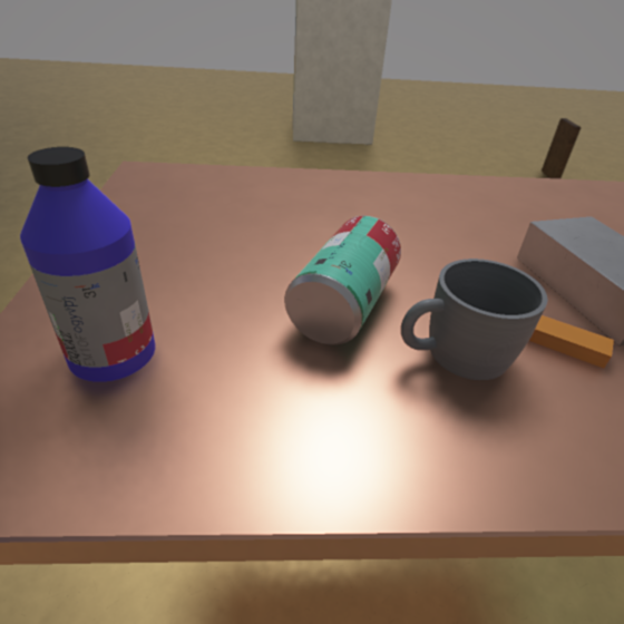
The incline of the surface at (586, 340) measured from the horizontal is 1°.
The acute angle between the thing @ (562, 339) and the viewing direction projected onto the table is 61°.
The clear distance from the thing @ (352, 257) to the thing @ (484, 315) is 2.9 cm.
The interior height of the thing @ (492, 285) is 6.0 cm.
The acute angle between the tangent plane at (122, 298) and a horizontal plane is 90°.
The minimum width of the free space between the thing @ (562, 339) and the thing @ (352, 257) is 12.7 cm.
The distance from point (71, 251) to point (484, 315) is 26.6 cm.
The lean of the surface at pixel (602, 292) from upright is 0°.
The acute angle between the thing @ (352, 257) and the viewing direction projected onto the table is 22°.
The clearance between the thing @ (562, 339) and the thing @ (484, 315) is 2.3 cm.
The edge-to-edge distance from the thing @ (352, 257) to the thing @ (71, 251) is 10.4 cm.
